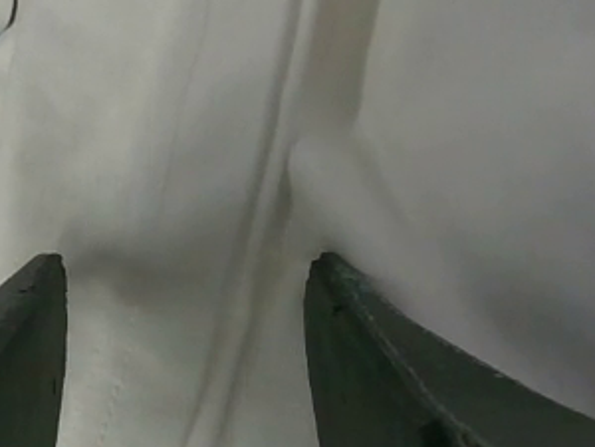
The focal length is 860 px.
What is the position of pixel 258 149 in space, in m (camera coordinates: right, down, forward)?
(-0.008, -0.014, 0.159)

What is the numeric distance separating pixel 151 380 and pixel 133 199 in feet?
0.118

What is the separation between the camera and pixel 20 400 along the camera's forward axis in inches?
4.09

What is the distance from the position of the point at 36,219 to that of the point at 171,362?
4.1cm

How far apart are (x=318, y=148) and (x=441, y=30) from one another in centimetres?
3.0

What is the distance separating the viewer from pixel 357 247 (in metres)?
0.158

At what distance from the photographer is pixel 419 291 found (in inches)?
6.09

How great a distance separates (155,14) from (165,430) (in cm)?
8.1

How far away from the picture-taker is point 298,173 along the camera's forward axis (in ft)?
0.526

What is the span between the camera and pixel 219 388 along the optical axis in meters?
0.168

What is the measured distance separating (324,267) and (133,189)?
0.047 m

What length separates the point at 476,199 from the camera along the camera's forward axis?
0.150 meters

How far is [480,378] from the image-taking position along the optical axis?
9.5 centimetres

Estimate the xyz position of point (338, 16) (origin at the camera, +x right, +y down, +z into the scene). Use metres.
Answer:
(0.007, -0.038, 0.157)

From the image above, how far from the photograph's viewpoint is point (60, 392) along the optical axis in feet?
0.440

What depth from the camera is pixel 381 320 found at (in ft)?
0.365

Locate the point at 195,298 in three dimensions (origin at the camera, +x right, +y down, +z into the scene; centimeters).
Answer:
(-2.0, 1.4, 16.6)
